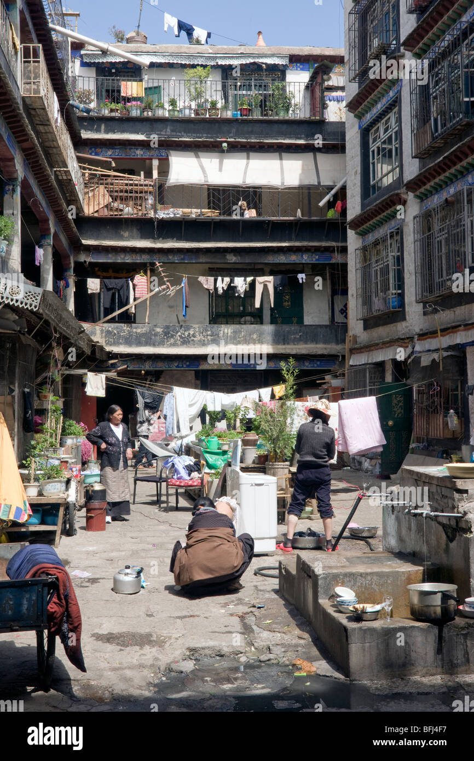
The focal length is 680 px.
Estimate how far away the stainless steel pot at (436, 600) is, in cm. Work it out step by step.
Edge pixels: (409, 601), (459, 601)
True size ≈ 37.2 cm
Size in the image = 459 - 409 = 50 px
Distance = focal length × true size / size in the image = 680 × 37.2 / 50 = 505.9 cm
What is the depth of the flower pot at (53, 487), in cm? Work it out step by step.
Edge pixels: (40, 489), (66, 486)
True size ≈ 37.1 cm
Size in the image = √((66 - 40)² + (489 - 486)²) = 26 px
Distance = focal length × true size / size in the image = 680 × 37.1 / 26 = 970.3 cm
